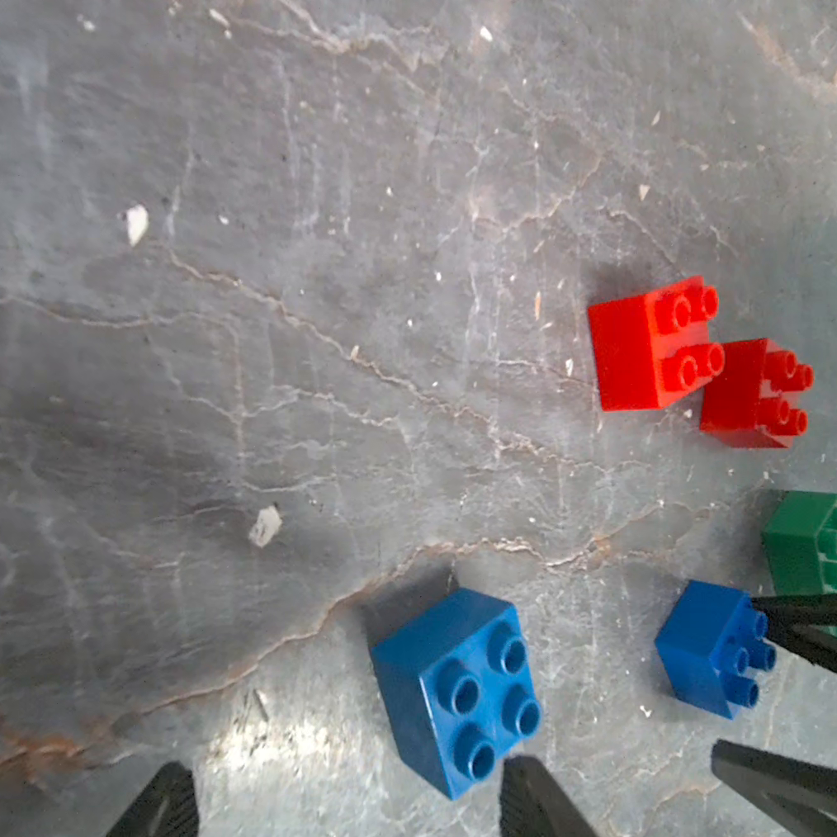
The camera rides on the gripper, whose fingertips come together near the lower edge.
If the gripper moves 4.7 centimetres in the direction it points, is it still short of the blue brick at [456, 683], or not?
No.
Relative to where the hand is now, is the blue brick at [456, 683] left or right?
Right.
